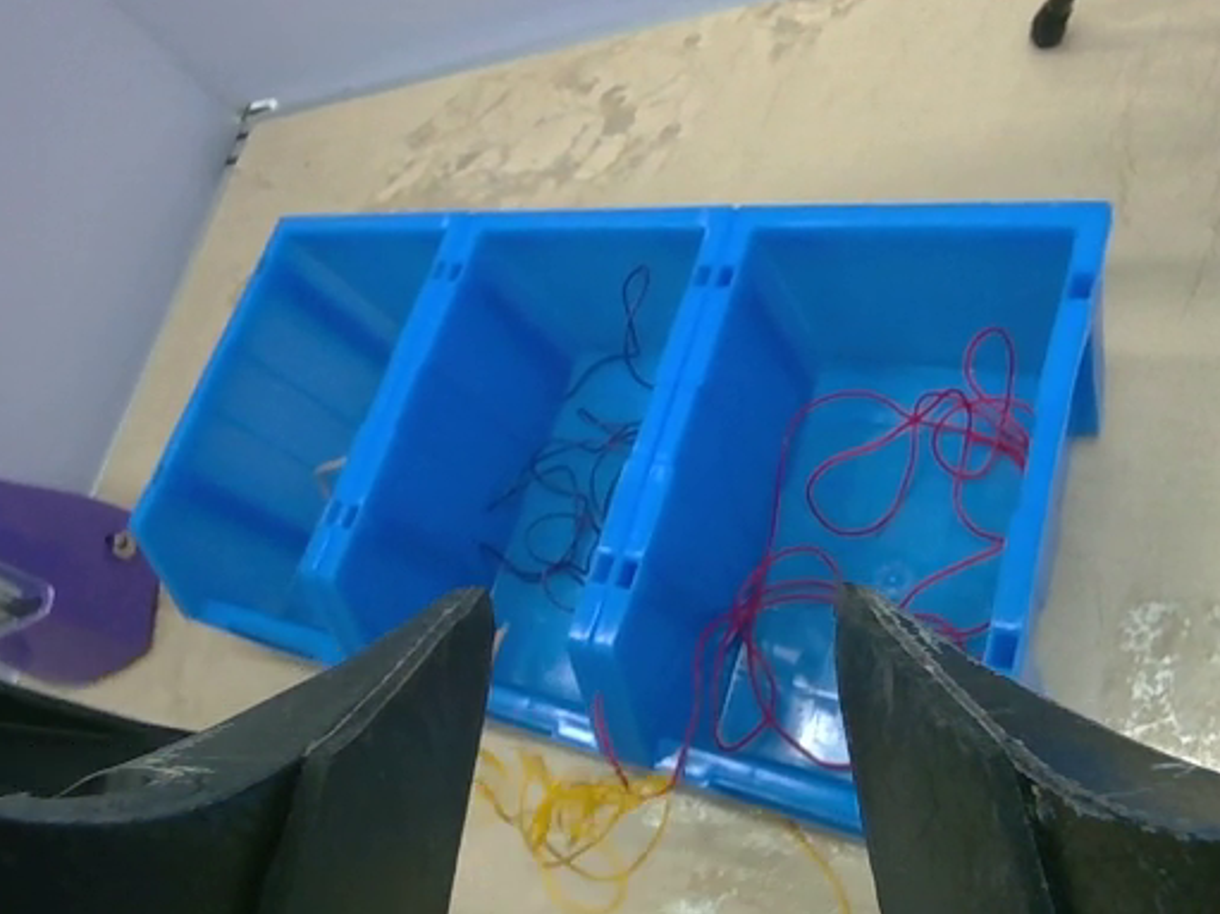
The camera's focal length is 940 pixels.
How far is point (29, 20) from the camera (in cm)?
73.7
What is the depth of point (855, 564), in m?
0.440
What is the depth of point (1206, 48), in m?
0.474
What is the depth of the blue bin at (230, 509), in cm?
53.1
